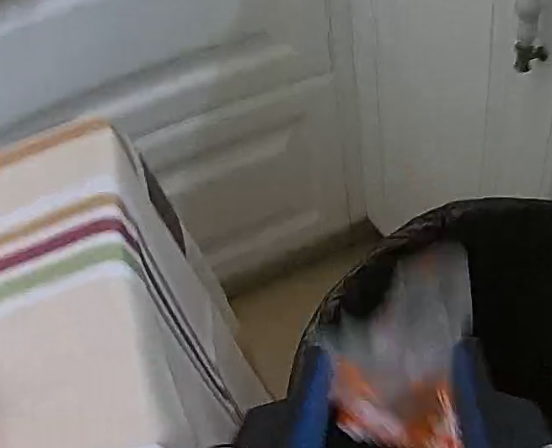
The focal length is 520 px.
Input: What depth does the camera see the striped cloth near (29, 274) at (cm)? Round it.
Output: 22 centimetres
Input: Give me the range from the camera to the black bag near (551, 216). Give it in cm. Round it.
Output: 28 centimetres
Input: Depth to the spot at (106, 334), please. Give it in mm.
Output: 187 millimetres
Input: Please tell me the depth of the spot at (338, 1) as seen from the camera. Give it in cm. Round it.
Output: 68 centimetres
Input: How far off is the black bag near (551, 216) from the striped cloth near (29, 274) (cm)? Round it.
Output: 29 centimetres
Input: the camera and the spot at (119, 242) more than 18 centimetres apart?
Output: yes
